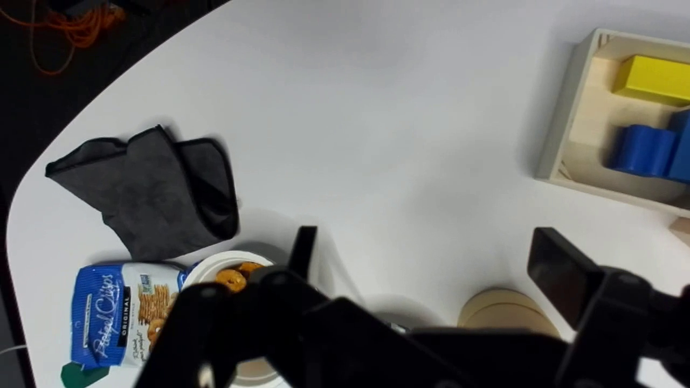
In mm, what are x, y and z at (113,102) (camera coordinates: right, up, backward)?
(-306, 122, -517)

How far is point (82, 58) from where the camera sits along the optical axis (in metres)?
1.435

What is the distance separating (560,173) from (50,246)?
0.648 meters

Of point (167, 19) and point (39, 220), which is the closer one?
point (39, 220)

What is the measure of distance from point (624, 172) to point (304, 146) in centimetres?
31.8

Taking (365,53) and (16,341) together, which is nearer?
(365,53)

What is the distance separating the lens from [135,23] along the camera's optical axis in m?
1.373

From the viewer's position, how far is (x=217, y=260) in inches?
16.81

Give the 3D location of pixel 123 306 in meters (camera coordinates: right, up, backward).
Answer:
(-0.286, -0.141, -0.504)

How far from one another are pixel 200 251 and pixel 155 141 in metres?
0.144

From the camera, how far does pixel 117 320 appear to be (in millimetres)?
503

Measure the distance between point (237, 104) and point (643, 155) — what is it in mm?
414

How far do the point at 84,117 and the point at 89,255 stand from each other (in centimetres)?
18.7

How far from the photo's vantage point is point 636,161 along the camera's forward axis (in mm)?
339

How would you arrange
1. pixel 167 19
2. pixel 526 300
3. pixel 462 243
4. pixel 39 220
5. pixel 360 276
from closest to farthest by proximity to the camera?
pixel 526 300
pixel 462 243
pixel 360 276
pixel 39 220
pixel 167 19

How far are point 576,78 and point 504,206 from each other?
0.134 metres

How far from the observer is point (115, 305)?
1.650ft

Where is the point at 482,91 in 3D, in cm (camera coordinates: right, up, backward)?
(13.7, 10.7, -40.5)

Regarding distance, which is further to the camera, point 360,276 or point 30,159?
point 30,159

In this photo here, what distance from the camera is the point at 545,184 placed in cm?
39.6

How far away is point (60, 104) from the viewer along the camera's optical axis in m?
1.472

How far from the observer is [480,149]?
410 mm

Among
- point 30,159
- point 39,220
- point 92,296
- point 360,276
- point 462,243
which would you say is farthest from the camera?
point 30,159
